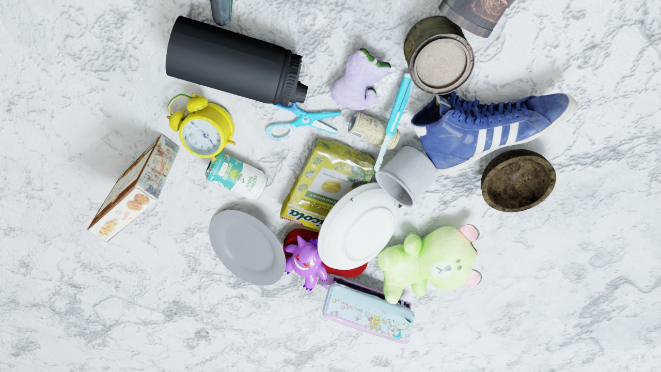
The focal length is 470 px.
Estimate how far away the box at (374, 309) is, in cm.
100.1
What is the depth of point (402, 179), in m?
0.775
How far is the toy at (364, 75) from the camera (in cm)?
73.0
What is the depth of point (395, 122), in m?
0.748
